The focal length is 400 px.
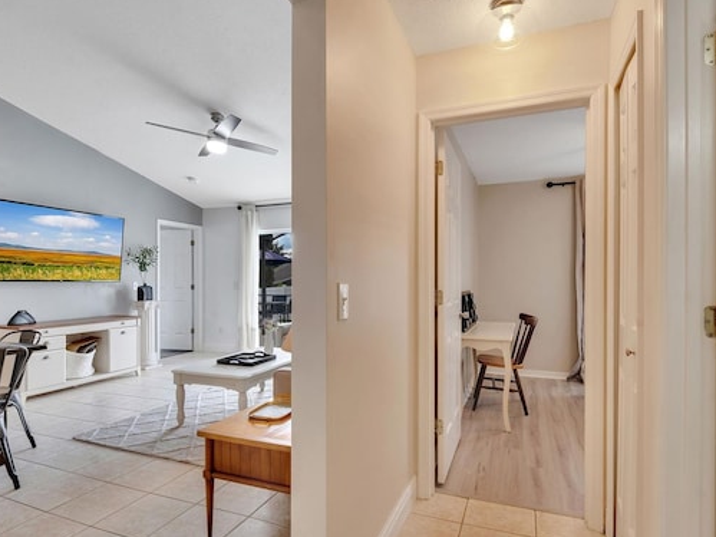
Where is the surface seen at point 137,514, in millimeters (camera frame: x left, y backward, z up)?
(1145, -2079, -1283)

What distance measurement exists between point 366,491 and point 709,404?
116 centimetres

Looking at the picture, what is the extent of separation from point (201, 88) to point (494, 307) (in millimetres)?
4031

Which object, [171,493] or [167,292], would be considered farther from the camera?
[167,292]

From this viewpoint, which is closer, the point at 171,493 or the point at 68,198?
the point at 171,493

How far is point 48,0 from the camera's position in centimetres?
289

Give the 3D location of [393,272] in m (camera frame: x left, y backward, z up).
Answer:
(-0.17, -1.84, -0.02)

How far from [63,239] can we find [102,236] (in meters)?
0.46

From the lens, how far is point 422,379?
7.05 ft

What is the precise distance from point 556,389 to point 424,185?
3299mm

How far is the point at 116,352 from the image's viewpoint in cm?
494

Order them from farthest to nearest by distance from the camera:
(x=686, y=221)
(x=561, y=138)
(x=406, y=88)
(x=561, y=138)
(x=406, y=88)
(x=686, y=221)

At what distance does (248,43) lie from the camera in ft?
9.83

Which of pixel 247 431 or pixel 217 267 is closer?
pixel 247 431

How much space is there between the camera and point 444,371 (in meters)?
2.27

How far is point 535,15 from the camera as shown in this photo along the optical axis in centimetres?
186

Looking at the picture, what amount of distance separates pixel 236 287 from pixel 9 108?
136 inches

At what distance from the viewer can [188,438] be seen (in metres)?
3.04

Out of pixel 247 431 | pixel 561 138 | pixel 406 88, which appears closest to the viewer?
pixel 247 431

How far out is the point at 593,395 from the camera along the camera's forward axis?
188 cm

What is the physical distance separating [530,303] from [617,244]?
10.8 feet

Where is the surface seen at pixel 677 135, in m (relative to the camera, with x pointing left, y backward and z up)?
(-0.88, -1.06, 0.36)

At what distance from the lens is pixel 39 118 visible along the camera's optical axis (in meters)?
4.53
